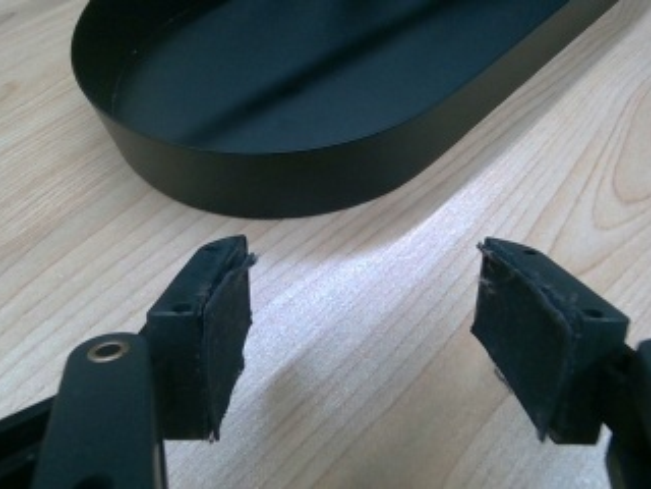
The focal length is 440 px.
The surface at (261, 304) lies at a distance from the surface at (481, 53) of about 14 cm.
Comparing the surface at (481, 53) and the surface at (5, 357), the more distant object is the surface at (481, 53).
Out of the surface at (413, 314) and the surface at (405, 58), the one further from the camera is the surface at (405, 58).
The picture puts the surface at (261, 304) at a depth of 13 cm.
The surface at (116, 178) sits 16 cm from the camera.
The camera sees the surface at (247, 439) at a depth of 11 cm.
